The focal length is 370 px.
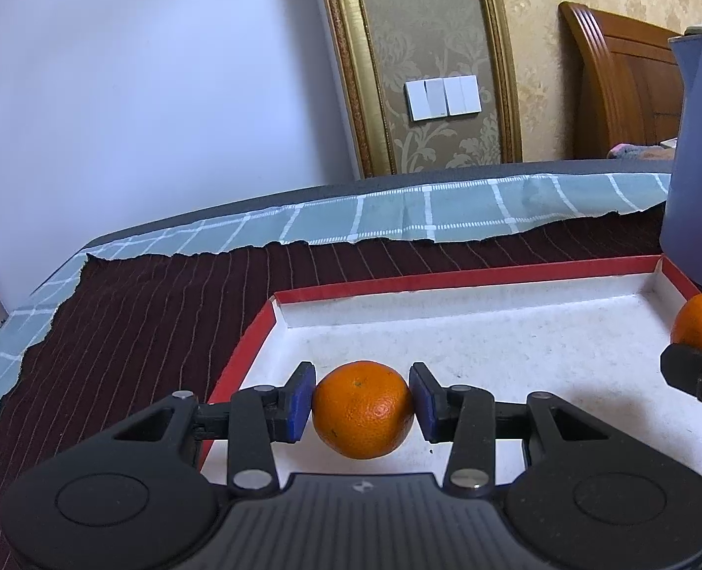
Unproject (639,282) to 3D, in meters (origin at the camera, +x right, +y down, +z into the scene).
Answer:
(0.228, -0.001, 0.229)

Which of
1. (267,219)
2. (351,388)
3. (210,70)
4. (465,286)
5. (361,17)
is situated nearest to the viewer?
(351,388)

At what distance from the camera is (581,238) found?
0.31m

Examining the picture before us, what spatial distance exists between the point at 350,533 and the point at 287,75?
0.88 m

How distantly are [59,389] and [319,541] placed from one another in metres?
0.38

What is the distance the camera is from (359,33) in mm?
629

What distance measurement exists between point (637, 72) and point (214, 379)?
4.033ft

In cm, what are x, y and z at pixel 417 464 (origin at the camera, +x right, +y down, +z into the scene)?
(3.4, 9.4, 17.6)

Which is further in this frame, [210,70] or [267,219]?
[210,70]

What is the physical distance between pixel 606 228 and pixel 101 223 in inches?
42.53

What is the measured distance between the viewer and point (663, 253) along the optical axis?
10.64 inches

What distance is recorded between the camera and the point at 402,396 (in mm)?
131

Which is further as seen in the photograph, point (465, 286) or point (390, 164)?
point (390, 164)

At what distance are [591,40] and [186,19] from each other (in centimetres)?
101.0

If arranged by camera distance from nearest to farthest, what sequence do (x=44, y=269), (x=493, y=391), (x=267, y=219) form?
(x=493, y=391) < (x=267, y=219) < (x=44, y=269)

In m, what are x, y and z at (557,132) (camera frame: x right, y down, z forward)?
(0.575, -0.429, 0.861)

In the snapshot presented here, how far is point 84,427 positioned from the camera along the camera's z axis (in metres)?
0.23

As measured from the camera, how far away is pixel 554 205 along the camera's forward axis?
15.55 inches

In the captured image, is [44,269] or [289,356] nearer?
[289,356]

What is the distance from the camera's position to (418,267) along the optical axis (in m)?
0.33

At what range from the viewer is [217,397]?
199 mm

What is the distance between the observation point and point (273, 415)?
0.339ft

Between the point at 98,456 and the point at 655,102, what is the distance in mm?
1311
